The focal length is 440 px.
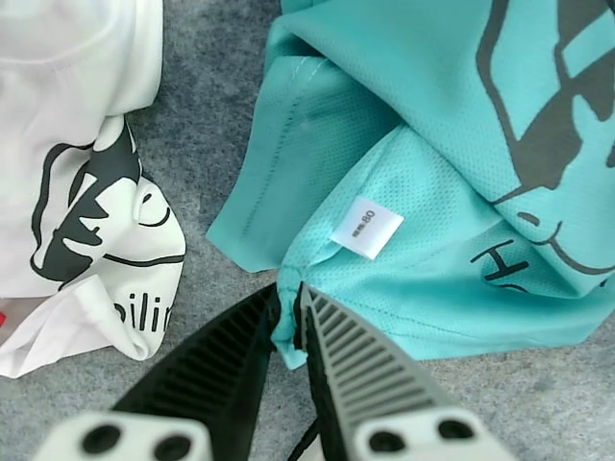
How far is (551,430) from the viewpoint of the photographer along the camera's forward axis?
0.864 feet

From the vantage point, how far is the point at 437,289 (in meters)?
0.178

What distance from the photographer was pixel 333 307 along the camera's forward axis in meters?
0.117

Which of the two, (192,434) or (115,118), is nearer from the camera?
(192,434)

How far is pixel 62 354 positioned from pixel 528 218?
0.233 meters

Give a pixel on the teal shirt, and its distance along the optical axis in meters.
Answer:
(432,192), 0.146 meters

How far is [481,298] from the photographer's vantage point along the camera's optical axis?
0.601 feet

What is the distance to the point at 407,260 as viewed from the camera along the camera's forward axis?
0.155 metres

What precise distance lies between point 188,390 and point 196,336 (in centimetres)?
1.7

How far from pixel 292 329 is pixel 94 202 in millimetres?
102

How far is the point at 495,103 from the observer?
0.460 ft

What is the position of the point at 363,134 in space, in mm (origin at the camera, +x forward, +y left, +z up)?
(168, -24, 35)

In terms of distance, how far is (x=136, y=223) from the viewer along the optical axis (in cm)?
19.2

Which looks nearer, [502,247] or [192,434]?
[192,434]

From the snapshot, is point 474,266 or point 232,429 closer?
point 232,429

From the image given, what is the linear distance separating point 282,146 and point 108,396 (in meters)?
0.189

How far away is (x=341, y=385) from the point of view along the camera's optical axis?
8.9 cm

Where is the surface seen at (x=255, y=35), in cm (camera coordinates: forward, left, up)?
(17.7, 1.8, 7.7)
